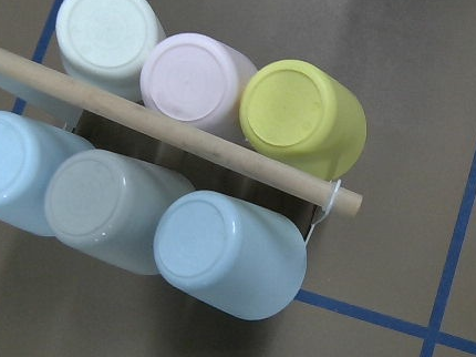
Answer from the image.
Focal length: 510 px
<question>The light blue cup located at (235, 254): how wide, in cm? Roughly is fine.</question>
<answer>Probably around 6 centimeters.</answer>
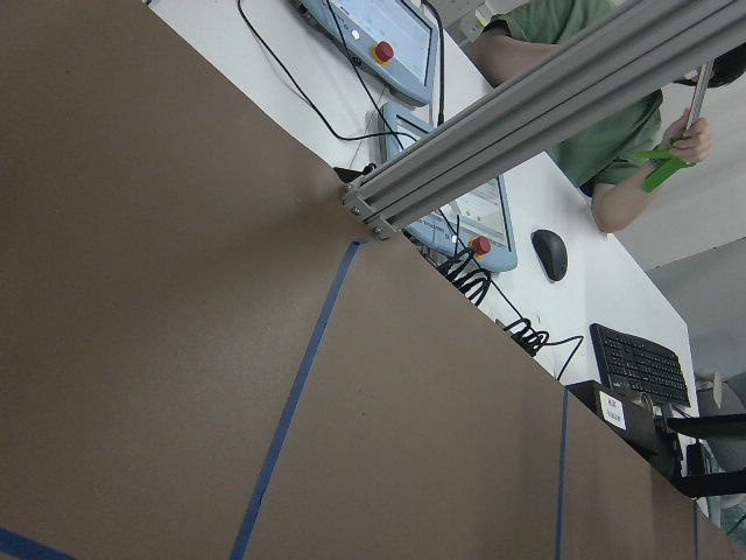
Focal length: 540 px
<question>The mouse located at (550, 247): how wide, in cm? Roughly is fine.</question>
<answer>Probably around 6 centimeters.</answer>
